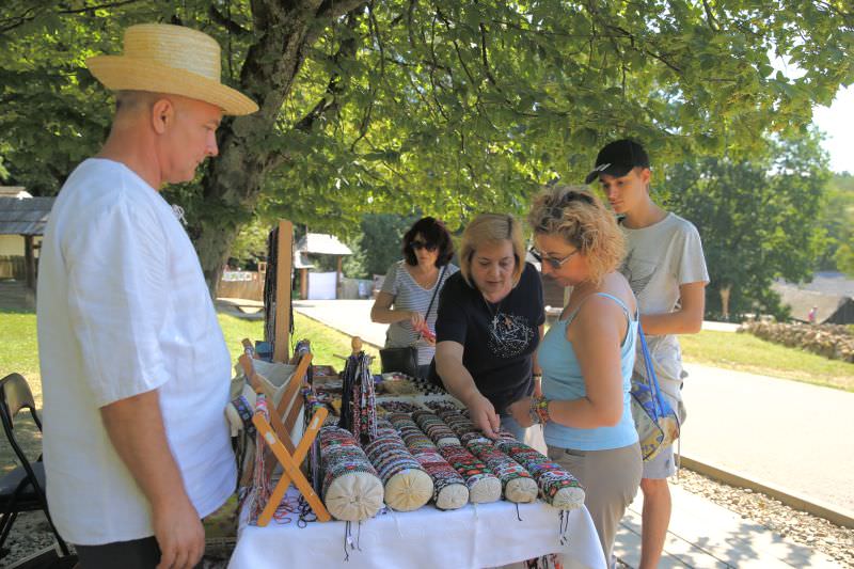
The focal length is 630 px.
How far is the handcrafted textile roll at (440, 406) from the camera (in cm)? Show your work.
Endpoints: (425, 405), (459, 405)
Physical size ≈ 13.9 cm
Size in the image = 459 - 425 = 34 px
Distance = focal length * physical size / size in the image = 630 * 13.9 / 34 = 257.6 cm
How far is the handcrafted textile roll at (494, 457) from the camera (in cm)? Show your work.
Endpoints: (456, 409), (530, 502)
Physical size ≈ 35.2 cm
Size in the image = sqrt((530 - 456)^2 + (502 - 409)^2) = 119 px
Distance = focal length * physical size / size in the image = 630 * 35.2 / 119 = 186.4 cm
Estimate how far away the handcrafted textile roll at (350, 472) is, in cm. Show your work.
Endpoints: (337, 425), (346, 521)
Physical size ≈ 25.3 cm
Size in the image = sqrt((346 - 337)^2 + (521 - 425)^2) = 96 px
Distance = focal length * physical size / size in the image = 630 * 25.3 / 96 = 166.0 cm
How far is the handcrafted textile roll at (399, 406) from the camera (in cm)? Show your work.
Endpoints: (376, 405), (421, 407)
Physical size ≈ 18.4 cm
Size in the image = sqrt((421 - 376)^2 + (407 - 405)^2) = 45 px
Distance = focal length * physical size / size in the image = 630 * 18.4 / 45 = 257.6 cm
